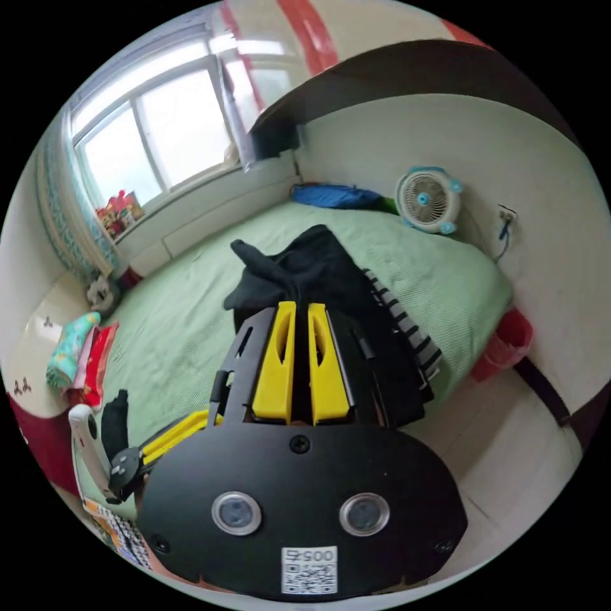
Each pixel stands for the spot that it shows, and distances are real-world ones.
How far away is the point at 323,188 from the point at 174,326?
1255 mm

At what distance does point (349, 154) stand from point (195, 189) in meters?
1.239

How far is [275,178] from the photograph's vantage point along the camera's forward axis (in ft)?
4.511

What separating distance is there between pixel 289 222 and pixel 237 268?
18.71 inches

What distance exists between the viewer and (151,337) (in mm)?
621

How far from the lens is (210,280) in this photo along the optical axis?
802mm

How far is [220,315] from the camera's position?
596mm

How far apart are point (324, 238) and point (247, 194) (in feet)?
4.642

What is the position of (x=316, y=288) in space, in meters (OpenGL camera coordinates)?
(0.016, 0.037, -0.326)

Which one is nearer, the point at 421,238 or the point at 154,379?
the point at 154,379

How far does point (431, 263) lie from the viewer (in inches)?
20.48

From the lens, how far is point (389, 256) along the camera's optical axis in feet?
1.927

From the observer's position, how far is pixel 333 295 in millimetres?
309

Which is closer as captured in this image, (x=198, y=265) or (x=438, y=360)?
(x=438, y=360)

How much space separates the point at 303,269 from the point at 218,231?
1.388m

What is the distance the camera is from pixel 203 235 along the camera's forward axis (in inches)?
53.35

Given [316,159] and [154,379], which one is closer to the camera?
[154,379]

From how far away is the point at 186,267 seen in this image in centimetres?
103.9

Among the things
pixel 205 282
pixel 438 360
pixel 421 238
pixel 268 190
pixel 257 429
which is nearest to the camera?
pixel 257 429

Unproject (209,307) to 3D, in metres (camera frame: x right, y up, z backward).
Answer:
(-0.391, 0.005, -0.646)

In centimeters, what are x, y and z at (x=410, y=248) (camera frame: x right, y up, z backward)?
(39.3, 23.1, -59.6)

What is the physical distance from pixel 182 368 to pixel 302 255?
20.21 inches

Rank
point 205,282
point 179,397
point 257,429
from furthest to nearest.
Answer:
point 205,282 > point 179,397 > point 257,429
